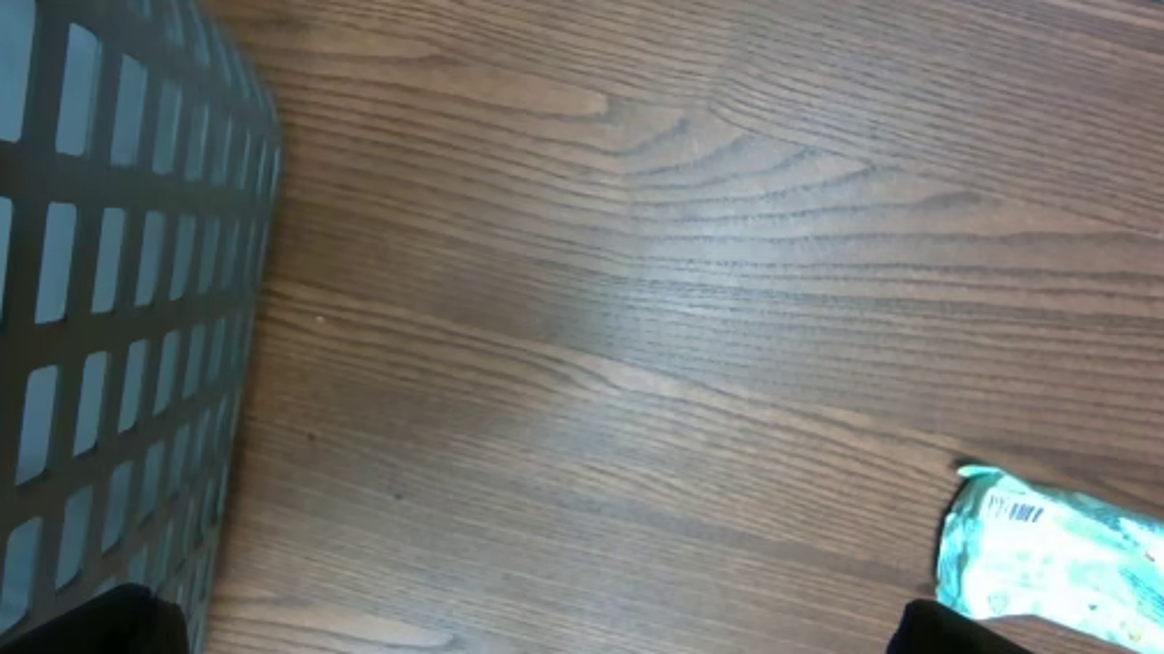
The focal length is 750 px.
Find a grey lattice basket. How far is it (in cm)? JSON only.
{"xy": [102, 167], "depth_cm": 16.9}
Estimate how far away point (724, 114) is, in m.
0.358
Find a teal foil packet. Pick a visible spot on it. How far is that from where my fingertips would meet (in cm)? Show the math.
Where the fingertips would meet: pixel (523, 634), depth ≈ 9.5 cm
Teal foil packet: pixel (1058, 558), depth ≈ 36.4 cm
Forward = object depth − fingertip depth = 36.4 − 9.5 = 26.9 cm
Right of the fingertips ≈ 26.0 cm
Down from the fingertips ≈ 5.9 cm
Total distance = √(forward² + right² + down²) = √(26.9² + 26.0² + 5.9²) = 37.9 cm
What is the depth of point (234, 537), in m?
0.390
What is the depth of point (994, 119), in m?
0.357
